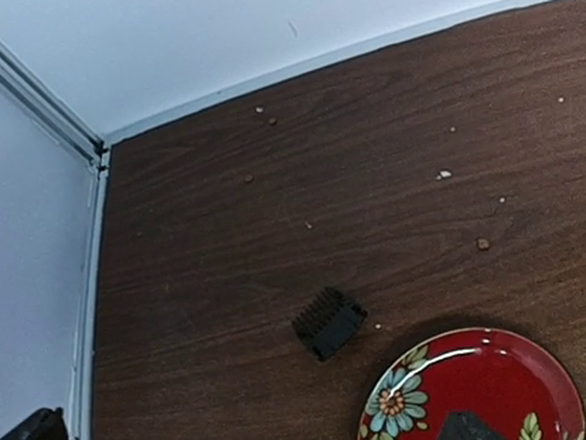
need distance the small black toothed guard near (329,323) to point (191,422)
Approximately 14.2 centimetres
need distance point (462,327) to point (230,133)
Approximately 31.0 centimetres
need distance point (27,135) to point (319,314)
Approximately 39.1 centimetres
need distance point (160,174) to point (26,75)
Approximately 20.6 centimetres
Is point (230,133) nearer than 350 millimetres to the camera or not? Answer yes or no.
No
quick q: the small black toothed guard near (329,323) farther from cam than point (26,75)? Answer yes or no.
No
